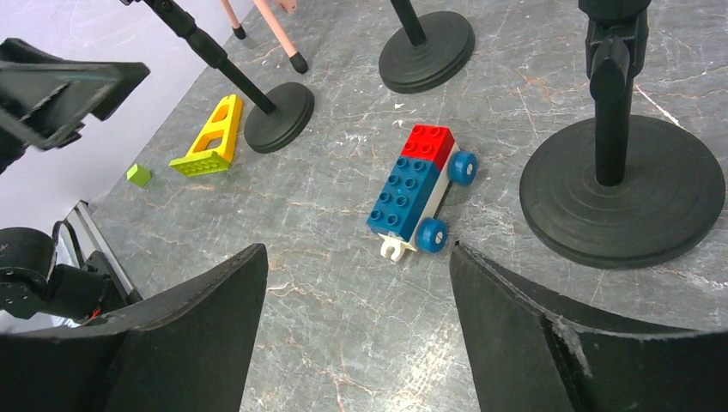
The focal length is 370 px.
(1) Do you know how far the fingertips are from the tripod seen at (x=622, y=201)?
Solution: 18.8 cm
